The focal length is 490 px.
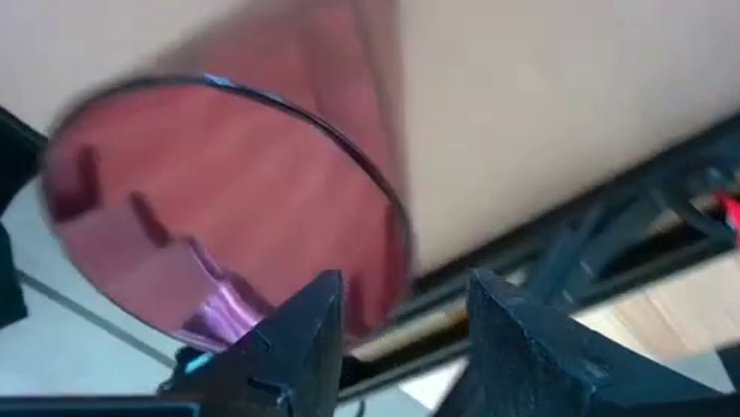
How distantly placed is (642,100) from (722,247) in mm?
125

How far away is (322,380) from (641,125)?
25.9cm

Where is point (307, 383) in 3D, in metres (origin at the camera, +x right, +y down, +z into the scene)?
(-0.009, 0.024, 0.068)

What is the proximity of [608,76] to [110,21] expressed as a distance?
273 mm

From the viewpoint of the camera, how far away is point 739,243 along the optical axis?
0.302m

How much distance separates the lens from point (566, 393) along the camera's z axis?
63 millimetres

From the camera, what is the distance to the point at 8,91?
309 millimetres

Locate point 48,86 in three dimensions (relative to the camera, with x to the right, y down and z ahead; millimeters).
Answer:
(-203, -77, 304)

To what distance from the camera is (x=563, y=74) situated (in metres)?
0.256

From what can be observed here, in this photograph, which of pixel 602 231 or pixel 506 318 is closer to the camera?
pixel 506 318

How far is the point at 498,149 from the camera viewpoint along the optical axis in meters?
0.291

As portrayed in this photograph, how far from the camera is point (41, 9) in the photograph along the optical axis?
0.270m

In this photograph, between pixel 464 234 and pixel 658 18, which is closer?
pixel 658 18

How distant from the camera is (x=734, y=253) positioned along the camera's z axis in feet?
1.024

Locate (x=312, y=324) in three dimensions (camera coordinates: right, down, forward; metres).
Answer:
(-0.009, 0.018, 0.076)

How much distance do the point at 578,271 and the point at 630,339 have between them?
128 millimetres

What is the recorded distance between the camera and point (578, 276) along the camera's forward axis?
0.999 ft

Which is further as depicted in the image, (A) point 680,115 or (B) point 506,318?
(A) point 680,115

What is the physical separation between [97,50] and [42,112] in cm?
7.3

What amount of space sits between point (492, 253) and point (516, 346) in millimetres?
265

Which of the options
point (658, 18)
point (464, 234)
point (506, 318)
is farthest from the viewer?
point (464, 234)

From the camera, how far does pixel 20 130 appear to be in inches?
13.00

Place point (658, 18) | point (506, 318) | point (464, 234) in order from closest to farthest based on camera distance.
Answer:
point (506, 318), point (658, 18), point (464, 234)
